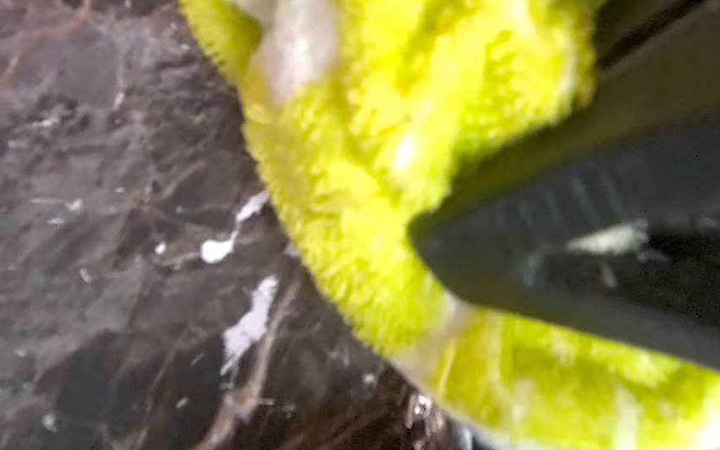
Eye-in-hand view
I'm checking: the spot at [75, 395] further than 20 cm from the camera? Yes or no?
No
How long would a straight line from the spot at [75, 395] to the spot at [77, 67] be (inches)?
1.9 in
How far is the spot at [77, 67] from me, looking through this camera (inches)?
3.8 in
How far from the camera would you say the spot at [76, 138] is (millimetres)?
97 mm
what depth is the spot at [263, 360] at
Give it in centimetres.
10.2 cm
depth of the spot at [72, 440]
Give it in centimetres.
10.1 cm
